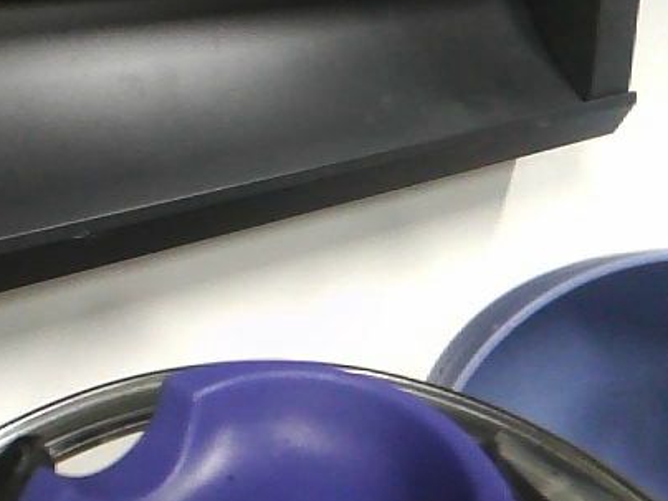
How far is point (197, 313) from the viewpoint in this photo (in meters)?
0.416

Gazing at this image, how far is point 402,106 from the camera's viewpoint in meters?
0.417

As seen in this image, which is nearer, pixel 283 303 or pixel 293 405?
pixel 293 405

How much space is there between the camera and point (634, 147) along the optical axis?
0.599m

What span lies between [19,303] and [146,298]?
63 mm

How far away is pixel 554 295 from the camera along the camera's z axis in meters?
0.232

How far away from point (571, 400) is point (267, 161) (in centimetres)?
16.6

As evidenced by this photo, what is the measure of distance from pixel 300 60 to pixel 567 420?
210 millimetres

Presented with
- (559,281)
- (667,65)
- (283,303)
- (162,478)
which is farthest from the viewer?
(667,65)

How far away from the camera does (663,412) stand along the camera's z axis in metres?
0.287

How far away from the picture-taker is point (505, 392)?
0.266 metres

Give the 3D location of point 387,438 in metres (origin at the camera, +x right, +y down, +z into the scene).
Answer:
(0.007, 0.023, 0.100)

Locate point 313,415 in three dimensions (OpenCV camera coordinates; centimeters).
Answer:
(-0.3, 2.1, 10.2)

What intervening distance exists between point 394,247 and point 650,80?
9.36 inches

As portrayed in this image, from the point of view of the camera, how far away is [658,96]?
23.67 inches

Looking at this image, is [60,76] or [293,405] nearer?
[293,405]

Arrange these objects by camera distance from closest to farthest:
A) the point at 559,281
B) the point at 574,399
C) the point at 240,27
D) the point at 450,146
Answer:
the point at 559,281, the point at 574,399, the point at 240,27, the point at 450,146

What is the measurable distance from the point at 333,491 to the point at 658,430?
223mm

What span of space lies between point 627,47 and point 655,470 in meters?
0.259

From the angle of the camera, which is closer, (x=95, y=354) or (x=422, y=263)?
(x=95, y=354)

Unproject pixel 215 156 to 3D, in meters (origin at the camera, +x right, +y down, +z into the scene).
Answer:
(-0.052, -0.042, 0.356)

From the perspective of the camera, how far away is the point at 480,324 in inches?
9.59

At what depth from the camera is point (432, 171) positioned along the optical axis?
0.415m
